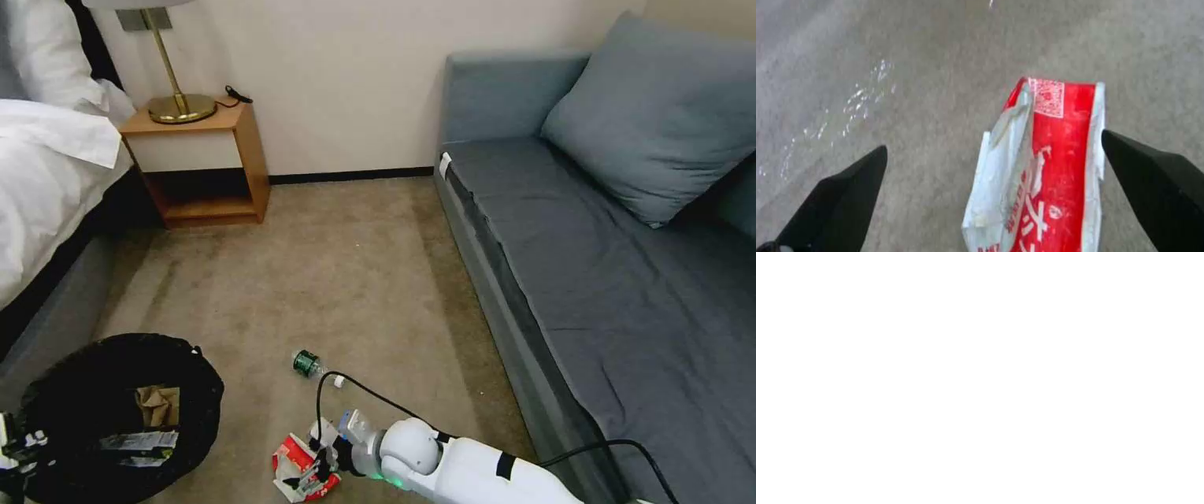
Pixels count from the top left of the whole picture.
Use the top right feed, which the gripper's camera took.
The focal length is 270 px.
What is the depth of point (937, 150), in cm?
24.5
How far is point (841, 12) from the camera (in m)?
0.35
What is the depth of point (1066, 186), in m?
0.19
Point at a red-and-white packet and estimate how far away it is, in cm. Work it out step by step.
Position in the image: (1045, 200)
Edges: (970, 194), (1100, 202)
Size in pixels = √((1100 − 970)² + (202 − 194)²) = 130 px
Actual size ≈ 9.6 cm
Depth = focal length × actual size / size in pixels = 270 × 9.6 / 130 = 19.9 cm
